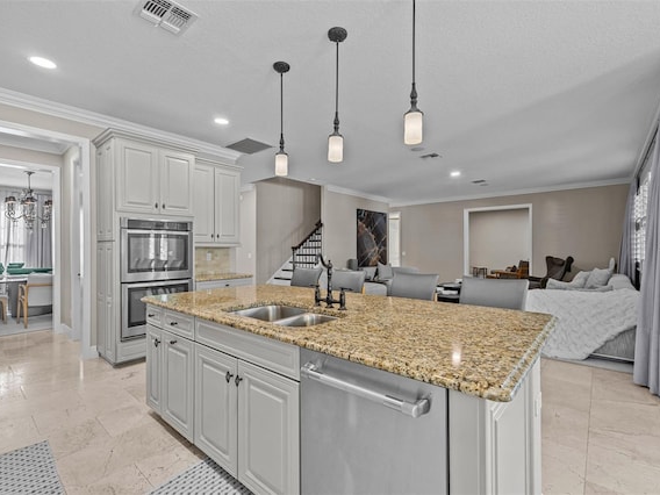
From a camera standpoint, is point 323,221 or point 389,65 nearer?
point 389,65

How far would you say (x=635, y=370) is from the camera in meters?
3.11

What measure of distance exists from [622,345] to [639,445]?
6.09 ft

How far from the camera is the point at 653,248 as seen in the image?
2927mm

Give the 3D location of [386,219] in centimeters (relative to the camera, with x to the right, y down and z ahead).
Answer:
(162, -82, 971)

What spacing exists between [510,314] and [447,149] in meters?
3.56

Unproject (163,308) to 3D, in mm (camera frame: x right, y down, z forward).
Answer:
(-1120, 410, 2246)

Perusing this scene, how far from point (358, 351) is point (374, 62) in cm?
231

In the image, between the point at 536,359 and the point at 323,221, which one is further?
the point at 323,221

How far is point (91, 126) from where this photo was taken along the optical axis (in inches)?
149

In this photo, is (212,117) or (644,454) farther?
(212,117)

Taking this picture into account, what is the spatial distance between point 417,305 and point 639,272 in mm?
4859

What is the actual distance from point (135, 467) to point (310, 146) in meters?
4.06

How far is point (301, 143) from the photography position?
4.68 meters

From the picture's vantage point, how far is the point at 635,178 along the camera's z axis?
20.3 feet

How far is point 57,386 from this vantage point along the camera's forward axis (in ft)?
10.0

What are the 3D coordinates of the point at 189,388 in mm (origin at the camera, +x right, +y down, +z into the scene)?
(-840, 846, 2006)

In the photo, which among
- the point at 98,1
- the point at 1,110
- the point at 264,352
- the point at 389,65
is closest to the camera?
the point at 264,352

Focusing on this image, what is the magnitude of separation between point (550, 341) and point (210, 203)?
455 cm

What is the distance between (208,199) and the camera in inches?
177

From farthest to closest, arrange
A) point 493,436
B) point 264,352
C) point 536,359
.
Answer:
point 264,352
point 536,359
point 493,436

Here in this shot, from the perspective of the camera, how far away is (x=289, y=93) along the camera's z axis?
3171 mm

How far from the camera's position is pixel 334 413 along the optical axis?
1.28 m
